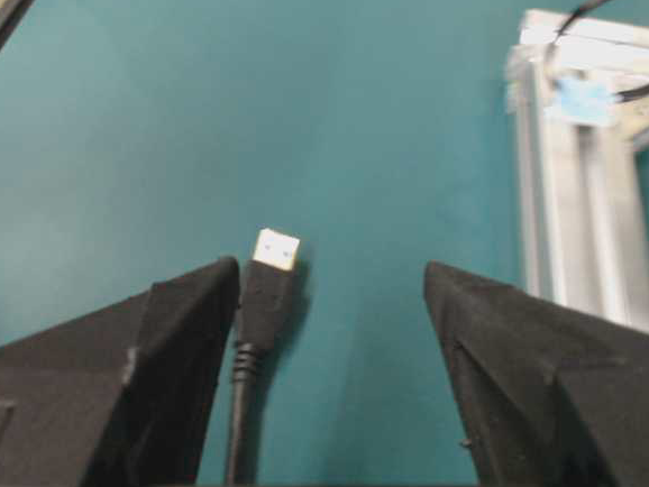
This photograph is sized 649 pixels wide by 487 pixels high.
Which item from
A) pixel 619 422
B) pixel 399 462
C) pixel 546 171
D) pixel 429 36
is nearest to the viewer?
pixel 619 422

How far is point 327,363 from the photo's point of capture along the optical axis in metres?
0.204

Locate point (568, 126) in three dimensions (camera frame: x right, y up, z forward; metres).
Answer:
(0.082, 0.039, 0.245)

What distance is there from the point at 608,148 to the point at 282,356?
127mm

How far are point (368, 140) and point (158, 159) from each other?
0.238 feet

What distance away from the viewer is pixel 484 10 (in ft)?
1.003

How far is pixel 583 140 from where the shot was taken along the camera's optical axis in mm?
248

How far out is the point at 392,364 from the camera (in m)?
0.205

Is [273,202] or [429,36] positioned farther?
[429,36]

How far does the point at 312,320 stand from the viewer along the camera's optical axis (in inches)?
8.43

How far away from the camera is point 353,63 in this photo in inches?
10.99

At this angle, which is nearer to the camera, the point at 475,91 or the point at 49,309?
the point at 49,309

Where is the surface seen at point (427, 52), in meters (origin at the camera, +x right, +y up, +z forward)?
(0.040, 0.075, 0.286)

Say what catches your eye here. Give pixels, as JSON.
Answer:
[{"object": "wire", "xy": [263, 310]}]

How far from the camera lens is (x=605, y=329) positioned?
3.83 inches

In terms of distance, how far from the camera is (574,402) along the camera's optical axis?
0.254 feet

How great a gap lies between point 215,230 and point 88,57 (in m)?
0.099

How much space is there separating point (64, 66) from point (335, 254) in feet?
0.434
